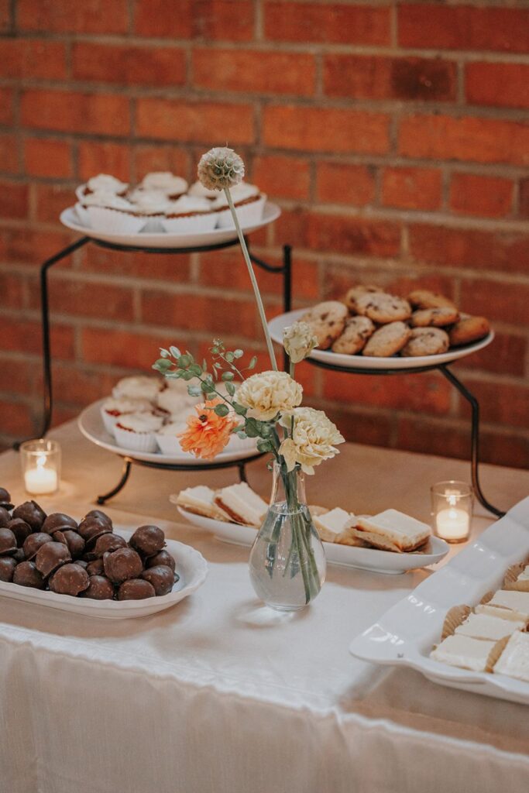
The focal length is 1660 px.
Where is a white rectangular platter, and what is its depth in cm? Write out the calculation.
Location: (331, 548)
Opposite edges: (178, 509), (444, 555)
Apparent size = √((444 - 178)² + (555 - 509)²) = 270 px
Real size ≈ 29.5 cm
Distance from the camera = focal length × real size / apparent size = 1660 × 29.5 / 270 = 181.4 cm
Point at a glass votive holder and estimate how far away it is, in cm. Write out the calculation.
Location: (451, 509)
Opposite edges: (450, 480), (454, 541)
Apparent size = √((454 - 450)² + (541 - 480)²) = 61 px
Real size ≈ 7.2 cm
Distance from the camera = focal length × real size / apparent size = 1660 × 7.2 / 61 = 195.9 cm
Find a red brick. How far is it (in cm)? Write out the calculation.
Location: (389, 77)
Opposite edges: (324, 73), (455, 80)
Apparent size = √((455 - 324)² + (80 - 73)²) = 131 px
Real size ≈ 17.6 cm
Distance from the camera = focal length × real size / apparent size = 1660 × 17.6 / 131 = 223.0 cm
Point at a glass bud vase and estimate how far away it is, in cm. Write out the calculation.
Location: (288, 547)
Opposite edges: (285, 465), (286, 609)
Apparent size = √((286 - 285)² + (609 - 465)²) = 144 px
Real size ≈ 14.8 cm
Distance from the camera = focal length × real size / apparent size = 1660 × 14.8 / 144 = 170.6 cm
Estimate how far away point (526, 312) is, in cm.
219.0
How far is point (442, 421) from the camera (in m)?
2.300
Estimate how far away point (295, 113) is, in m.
2.293
